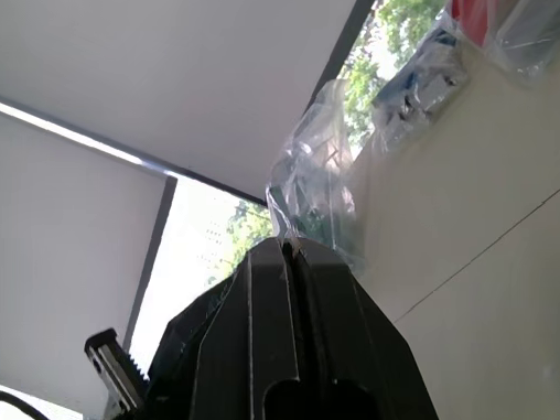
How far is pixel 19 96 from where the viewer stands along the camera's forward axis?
846 mm

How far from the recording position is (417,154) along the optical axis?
475 mm

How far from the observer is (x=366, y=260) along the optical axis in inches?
20.08

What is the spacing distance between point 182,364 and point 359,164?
1.527 ft

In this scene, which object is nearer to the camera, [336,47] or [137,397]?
[137,397]

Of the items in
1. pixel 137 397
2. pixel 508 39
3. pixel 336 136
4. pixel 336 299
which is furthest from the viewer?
pixel 336 136

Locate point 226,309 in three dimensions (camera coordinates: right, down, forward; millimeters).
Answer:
(-9, 16, 69)

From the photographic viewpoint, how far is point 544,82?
29.3 cm

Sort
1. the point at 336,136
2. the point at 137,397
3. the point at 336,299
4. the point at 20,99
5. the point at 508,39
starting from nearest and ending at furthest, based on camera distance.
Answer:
1. the point at 336,299
2. the point at 137,397
3. the point at 508,39
4. the point at 336,136
5. the point at 20,99

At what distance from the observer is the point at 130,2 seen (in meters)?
0.713

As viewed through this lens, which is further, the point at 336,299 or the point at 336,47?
the point at 336,47

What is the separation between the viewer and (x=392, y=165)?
20.60 inches

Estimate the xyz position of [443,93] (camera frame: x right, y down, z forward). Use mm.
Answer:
(162, -116, 444)

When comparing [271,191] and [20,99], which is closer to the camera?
[271,191]

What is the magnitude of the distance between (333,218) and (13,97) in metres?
0.710

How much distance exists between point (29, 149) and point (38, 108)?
0.288ft

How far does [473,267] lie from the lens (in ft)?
1.011

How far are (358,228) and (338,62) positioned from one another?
31.3cm

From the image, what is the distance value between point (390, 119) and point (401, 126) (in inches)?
0.88

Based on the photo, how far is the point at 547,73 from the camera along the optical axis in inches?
11.49

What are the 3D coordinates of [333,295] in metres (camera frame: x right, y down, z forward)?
(0.008, 0.014, 0.069)

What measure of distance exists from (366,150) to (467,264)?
0.289m

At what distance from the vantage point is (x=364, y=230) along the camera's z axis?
0.541 meters
